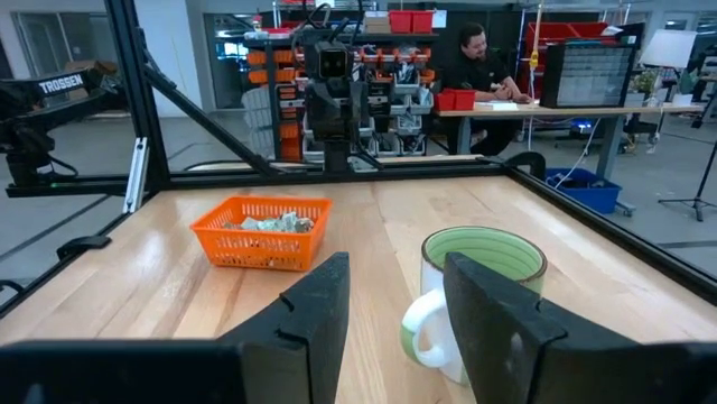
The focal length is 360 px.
At what distance from the camera does the table located at (x=527, y=110) appear? [meters] -> 2.33 meters.
Which of point (x=184, y=125) and point (x=316, y=377) is the camera farther from? -> Point (x=184, y=125).
Distance from camera to point (x=593, y=202): does it exceed 1.1 meters? Write 1 for yes and 0 for no. -> 1
What's the range from the camera to point (x=430, y=226)? [meters] -> 0.55 meters.
I need to know which is nearer the camera, point (x=686, y=211) or point (x=298, y=178). -> Point (x=298, y=178).
Where along the depth axis is point (x=561, y=89), counting from the camera? [meters] -> 2.32 meters.
